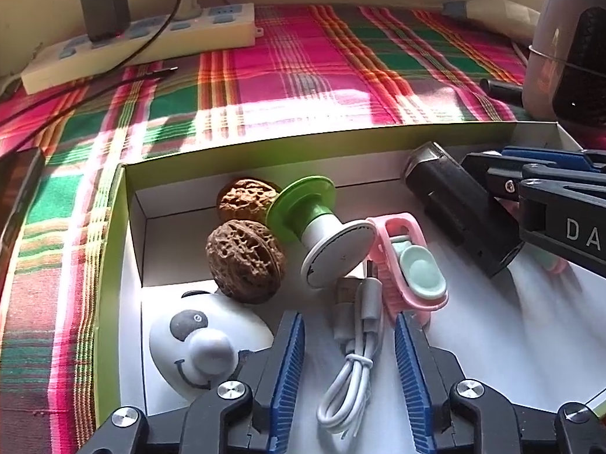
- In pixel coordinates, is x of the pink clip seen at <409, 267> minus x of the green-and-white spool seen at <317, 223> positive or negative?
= positive
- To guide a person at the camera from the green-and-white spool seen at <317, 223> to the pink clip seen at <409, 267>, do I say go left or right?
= right
